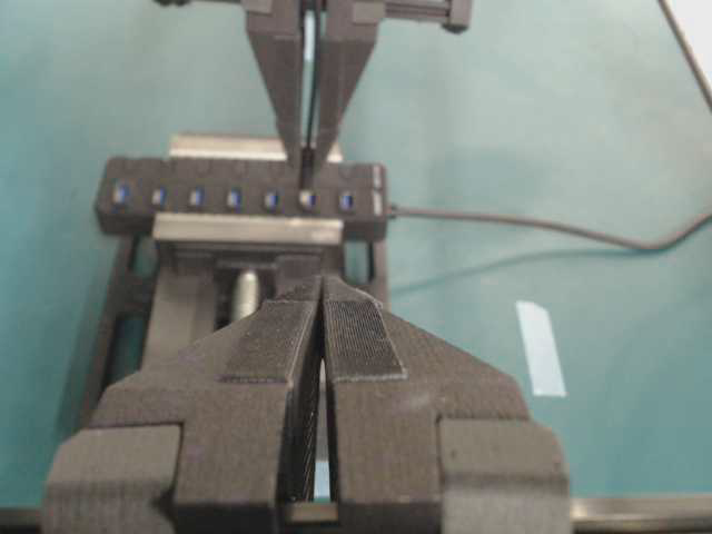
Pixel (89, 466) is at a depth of 7.8 cm.
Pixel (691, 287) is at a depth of 43.6 cm.
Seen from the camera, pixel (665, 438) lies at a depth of 37.2 cm.
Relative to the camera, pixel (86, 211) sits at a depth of 44.3 cm.
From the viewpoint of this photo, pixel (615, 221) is 46.7 cm away.
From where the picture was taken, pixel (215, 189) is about 38.9 cm away.
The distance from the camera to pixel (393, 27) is 58.7 cm.
